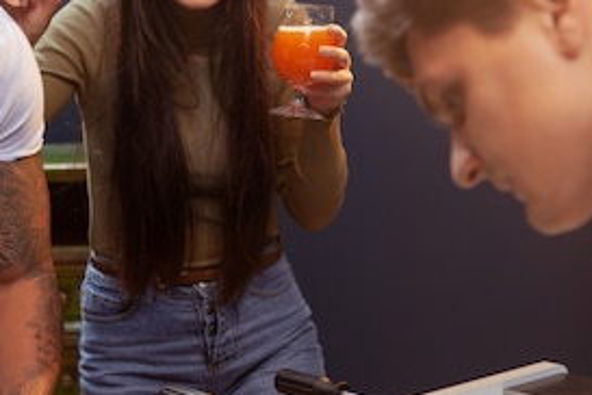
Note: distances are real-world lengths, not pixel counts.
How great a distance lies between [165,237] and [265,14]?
1.57 feet

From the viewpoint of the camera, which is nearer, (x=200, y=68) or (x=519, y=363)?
(x=200, y=68)

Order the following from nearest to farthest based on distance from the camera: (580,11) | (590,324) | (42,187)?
(580,11) → (42,187) → (590,324)

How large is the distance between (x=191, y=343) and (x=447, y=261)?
5.97 ft

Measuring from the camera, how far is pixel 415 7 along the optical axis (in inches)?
43.6

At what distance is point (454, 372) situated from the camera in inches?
174

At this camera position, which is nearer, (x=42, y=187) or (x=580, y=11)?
(x=580, y=11)

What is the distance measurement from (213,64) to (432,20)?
1699 millimetres

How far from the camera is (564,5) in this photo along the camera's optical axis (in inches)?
40.5

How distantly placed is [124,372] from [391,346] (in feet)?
6.16

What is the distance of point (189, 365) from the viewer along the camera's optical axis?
2678 millimetres

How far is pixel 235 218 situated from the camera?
107 inches

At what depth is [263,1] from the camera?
278 cm

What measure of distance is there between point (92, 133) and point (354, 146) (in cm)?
173

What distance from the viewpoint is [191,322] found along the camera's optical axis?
8.78 feet

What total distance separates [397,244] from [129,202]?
1844 millimetres

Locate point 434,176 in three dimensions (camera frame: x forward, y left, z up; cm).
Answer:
(434, -41, 6)

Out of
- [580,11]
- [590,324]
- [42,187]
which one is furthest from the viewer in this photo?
[590,324]

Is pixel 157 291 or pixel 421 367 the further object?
pixel 421 367

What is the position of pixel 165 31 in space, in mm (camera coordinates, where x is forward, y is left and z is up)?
(2728, 244, 311)

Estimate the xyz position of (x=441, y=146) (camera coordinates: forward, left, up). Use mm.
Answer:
(4335, -432, 151)

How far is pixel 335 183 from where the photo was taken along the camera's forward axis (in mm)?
2851

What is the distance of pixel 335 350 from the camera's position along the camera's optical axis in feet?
14.8
